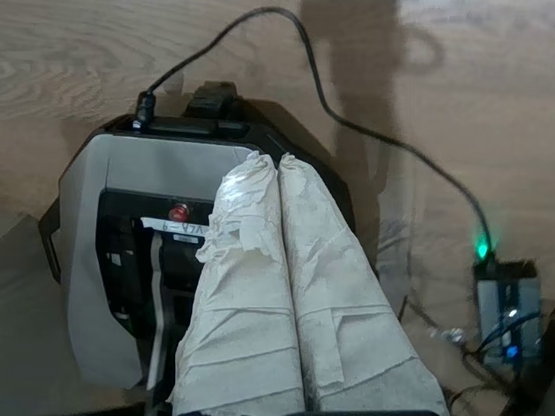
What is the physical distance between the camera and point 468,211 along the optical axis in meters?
0.876

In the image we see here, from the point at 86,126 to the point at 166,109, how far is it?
195mm

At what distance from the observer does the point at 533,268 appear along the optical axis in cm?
88.7

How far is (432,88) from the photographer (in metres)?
0.790

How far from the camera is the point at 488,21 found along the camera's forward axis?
0.726 meters

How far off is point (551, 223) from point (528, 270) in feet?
0.294

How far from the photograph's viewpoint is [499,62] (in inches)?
29.51

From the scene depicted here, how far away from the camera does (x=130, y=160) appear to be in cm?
69.5

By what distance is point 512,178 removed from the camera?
832 mm

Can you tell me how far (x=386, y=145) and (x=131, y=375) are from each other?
60.4 centimetres

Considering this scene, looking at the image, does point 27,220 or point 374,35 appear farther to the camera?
point 27,220

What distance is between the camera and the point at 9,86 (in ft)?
3.213

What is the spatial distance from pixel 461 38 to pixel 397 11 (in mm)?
99

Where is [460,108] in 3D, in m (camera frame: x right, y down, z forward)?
(0.282, -0.155, 0.795)

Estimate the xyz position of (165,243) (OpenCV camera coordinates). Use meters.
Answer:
(-0.177, 0.056, 0.768)

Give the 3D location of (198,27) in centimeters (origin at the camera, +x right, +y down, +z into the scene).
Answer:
(-13.4, -30.6, 82.7)

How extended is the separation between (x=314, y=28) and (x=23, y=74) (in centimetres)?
59.6

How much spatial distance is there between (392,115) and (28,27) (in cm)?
69.1

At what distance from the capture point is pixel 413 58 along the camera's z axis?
774mm

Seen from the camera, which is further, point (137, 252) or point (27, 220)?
point (27, 220)
